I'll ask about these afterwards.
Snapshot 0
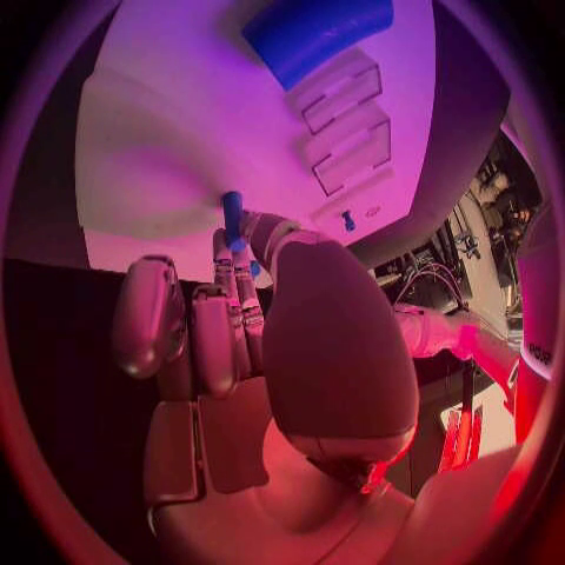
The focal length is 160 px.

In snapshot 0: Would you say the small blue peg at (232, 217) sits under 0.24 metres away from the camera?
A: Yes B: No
A: Yes
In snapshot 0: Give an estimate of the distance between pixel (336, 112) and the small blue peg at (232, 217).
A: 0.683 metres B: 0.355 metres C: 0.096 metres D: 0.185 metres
C: 0.096 metres
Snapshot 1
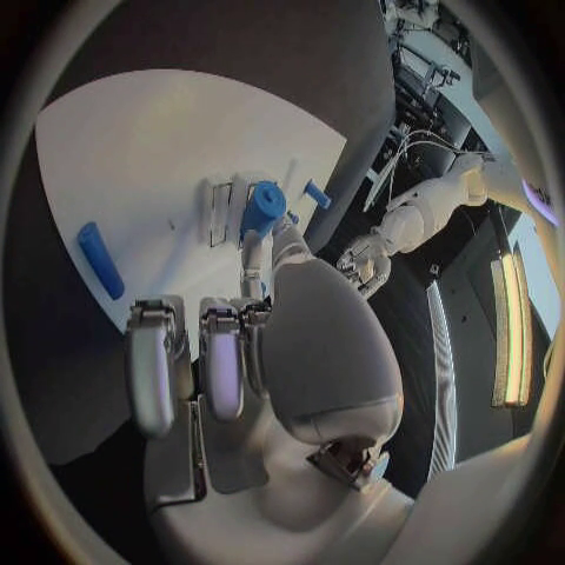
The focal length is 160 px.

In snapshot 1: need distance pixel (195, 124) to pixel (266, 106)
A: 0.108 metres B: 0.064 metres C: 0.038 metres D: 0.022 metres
B: 0.064 metres
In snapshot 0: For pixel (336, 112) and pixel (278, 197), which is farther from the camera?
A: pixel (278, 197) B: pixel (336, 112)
A: pixel (278, 197)
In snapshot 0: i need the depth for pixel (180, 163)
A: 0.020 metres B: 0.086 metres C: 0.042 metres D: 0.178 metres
B: 0.086 metres
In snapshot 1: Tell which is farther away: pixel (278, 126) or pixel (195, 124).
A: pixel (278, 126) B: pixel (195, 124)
A: pixel (278, 126)
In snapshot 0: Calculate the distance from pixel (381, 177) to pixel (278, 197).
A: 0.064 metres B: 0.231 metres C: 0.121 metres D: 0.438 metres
C: 0.121 metres
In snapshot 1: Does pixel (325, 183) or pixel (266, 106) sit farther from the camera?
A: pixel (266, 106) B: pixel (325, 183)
B: pixel (325, 183)
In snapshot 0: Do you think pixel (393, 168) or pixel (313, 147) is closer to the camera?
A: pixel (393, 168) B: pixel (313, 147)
B: pixel (313, 147)
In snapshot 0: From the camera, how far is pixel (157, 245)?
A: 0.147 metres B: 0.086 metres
A: 0.147 metres
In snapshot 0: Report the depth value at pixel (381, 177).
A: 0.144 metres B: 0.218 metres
A: 0.144 metres
